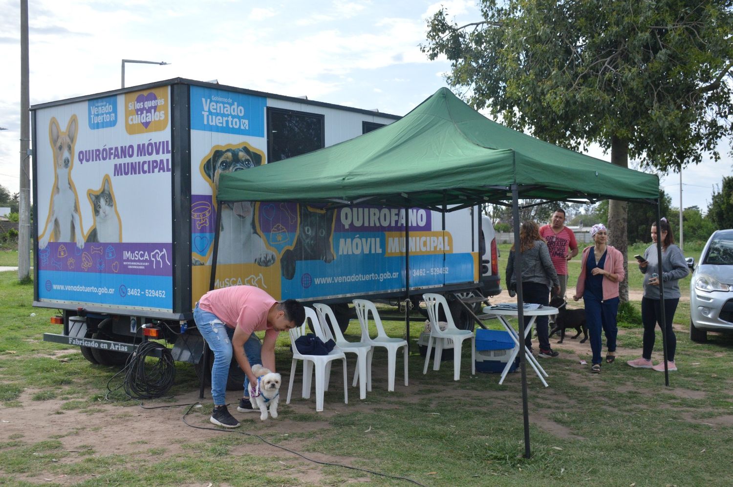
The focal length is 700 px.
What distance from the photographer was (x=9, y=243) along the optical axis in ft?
136

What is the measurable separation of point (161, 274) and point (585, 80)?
8.09 meters

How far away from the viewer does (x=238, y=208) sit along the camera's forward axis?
6.89 metres

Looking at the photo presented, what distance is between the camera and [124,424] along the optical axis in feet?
18.7

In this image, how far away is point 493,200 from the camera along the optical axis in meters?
8.07

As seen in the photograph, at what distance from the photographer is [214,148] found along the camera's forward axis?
263 inches

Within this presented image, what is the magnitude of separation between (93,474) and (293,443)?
4.62 ft

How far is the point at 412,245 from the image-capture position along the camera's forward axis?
9.26 meters

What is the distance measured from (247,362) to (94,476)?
4.53ft

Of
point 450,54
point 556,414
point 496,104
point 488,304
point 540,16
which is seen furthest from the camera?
point 450,54

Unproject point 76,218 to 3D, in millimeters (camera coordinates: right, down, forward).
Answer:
(-2999, -263, 7219)

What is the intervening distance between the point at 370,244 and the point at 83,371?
3602 mm

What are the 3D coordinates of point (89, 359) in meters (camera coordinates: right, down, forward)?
(-3.21, 1.34, 8.05)

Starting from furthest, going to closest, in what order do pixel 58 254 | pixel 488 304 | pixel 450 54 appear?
pixel 450 54
pixel 488 304
pixel 58 254

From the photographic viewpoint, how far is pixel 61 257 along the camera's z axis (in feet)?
24.2

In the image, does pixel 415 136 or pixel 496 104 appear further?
pixel 496 104

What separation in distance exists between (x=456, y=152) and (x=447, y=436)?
228 centimetres

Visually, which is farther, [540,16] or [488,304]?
[540,16]

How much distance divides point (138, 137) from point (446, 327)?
4.07 meters

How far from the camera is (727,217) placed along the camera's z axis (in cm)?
3622

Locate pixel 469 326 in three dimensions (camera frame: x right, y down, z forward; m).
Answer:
(1.57, 1.26, 10.55)

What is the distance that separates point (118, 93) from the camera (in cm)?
679

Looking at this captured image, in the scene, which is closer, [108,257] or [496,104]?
[108,257]
